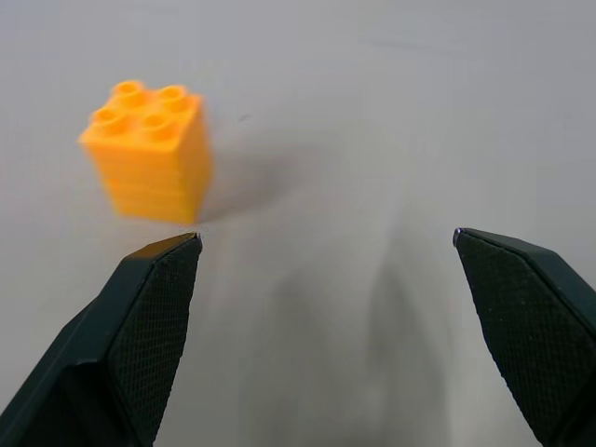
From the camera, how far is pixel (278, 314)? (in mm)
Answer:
About 122 mm
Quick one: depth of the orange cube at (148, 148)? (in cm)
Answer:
About 11.8 cm
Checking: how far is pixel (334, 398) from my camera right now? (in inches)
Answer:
About 4.2 in
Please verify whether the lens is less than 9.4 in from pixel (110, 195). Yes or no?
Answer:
Yes
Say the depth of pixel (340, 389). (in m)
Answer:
About 0.109 m
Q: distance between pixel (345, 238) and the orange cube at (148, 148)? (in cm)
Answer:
About 7.8 cm
